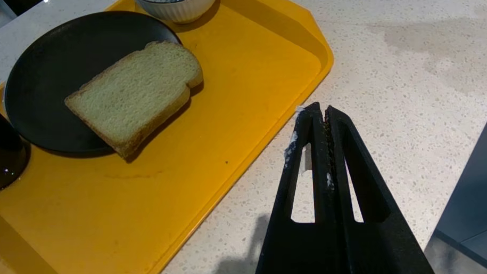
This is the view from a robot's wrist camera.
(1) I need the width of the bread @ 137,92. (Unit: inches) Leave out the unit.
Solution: 5.3
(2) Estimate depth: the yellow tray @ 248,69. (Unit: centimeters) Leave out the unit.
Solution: 43.6
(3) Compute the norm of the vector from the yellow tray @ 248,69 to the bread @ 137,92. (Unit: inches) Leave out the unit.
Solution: 5.3
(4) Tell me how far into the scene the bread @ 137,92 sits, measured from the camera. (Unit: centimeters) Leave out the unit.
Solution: 37.2
